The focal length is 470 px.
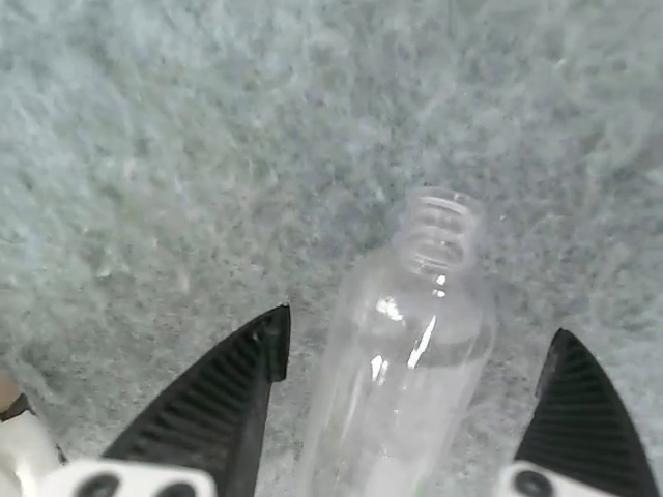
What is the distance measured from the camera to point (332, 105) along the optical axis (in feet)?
0.41

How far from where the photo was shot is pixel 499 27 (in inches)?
4.53

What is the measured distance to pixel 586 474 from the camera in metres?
0.08

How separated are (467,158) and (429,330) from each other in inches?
1.95

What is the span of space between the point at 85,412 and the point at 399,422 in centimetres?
11.9

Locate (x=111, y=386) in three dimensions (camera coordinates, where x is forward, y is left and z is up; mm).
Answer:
(170, 83, -50)

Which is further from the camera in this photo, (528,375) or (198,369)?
(528,375)

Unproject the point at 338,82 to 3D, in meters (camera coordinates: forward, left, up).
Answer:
(0.122, 0.001, 0.044)

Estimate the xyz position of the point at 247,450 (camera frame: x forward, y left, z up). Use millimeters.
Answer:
(92, 18, -39)

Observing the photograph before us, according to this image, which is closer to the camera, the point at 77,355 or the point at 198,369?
the point at 198,369

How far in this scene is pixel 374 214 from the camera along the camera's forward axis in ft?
0.45

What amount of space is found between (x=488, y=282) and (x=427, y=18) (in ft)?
0.25

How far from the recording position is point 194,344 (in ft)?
0.52

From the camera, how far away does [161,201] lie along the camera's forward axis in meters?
0.14

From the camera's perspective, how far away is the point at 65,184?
139 mm

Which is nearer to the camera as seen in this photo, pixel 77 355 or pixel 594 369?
pixel 594 369

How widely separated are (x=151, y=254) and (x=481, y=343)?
0.11 metres

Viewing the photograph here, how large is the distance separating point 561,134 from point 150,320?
0.14m

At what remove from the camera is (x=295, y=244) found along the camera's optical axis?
14.2 centimetres

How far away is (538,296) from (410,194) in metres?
0.05

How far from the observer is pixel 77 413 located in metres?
0.18
